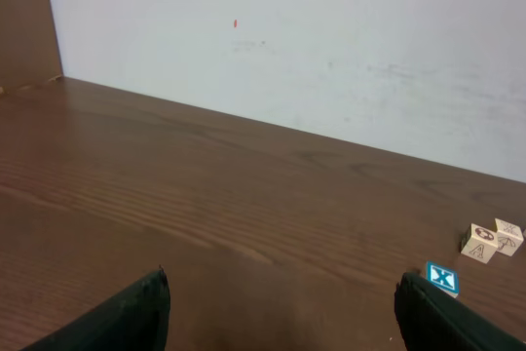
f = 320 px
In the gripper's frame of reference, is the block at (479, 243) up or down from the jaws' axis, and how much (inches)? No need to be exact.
6in down
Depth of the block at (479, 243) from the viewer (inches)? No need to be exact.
14in
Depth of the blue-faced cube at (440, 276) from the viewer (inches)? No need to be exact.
12in
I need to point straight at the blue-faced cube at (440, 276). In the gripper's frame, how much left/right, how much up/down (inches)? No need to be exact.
6in right, 6in down
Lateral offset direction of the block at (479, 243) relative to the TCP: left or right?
right
